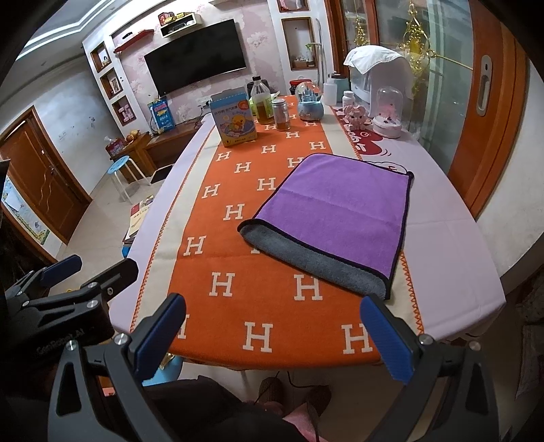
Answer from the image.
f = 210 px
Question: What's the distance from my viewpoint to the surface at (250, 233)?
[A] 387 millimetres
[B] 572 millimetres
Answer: [A] 387 millimetres

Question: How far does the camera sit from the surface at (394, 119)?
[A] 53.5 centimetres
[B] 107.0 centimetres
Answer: [A] 53.5 centimetres

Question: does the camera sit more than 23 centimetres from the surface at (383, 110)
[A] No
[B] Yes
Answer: [B] Yes

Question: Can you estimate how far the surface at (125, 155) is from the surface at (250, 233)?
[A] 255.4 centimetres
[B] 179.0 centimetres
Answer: [A] 255.4 centimetres

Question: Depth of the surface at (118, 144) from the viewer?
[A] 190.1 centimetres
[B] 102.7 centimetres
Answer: [A] 190.1 centimetres

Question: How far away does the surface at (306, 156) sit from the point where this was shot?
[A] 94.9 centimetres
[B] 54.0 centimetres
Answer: [B] 54.0 centimetres

